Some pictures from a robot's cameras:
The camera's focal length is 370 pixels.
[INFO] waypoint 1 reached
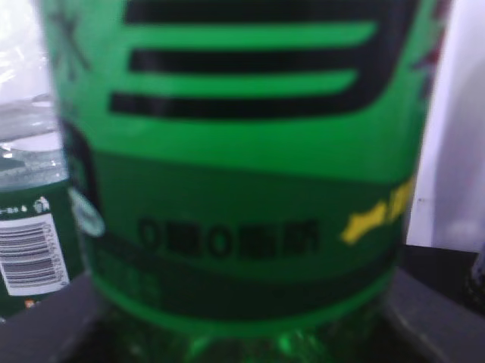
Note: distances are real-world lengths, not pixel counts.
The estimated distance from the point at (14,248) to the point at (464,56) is 20 centimetres.
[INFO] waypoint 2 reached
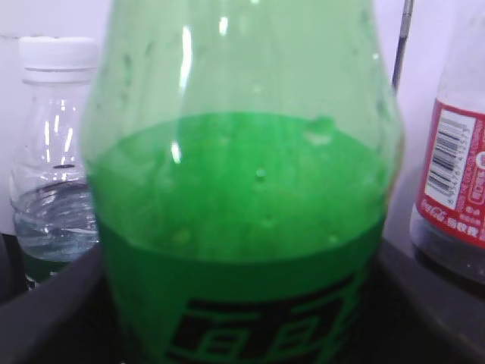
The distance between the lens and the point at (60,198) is 16 centimetres.
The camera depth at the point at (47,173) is 16 centimetres.
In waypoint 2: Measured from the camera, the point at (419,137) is 24 centimetres away.
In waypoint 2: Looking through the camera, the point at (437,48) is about 22 centimetres away.
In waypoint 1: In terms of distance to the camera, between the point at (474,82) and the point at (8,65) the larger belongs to the point at (8,65).
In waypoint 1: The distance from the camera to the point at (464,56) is 18 centimetres.
